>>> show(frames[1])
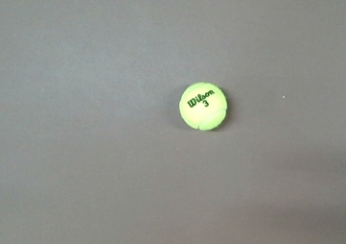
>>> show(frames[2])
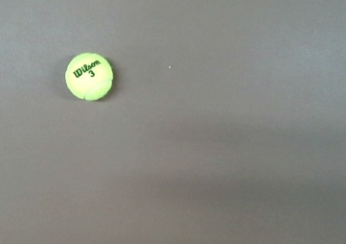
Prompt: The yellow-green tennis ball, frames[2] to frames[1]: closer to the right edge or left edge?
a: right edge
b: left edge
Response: a: right edge

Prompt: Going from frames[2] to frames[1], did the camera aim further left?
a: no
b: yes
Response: b: yes

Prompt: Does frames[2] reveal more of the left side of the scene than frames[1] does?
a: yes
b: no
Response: b: no

